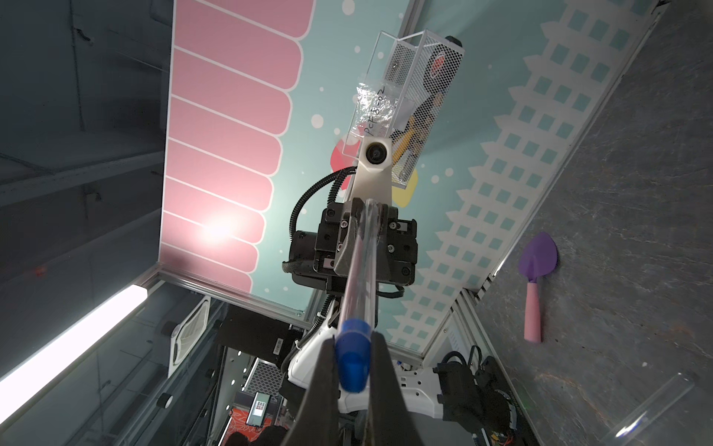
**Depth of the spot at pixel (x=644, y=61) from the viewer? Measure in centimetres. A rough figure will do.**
44 centimetres

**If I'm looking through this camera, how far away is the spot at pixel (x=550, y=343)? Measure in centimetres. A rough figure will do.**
45 centimetres

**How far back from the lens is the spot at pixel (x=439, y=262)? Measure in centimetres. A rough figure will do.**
74 centimetres

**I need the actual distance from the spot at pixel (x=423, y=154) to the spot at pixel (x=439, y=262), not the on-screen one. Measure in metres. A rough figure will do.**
0.30 metres

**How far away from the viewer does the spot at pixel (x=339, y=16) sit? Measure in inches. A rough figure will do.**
22 inches

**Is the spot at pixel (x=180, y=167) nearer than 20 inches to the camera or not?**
No

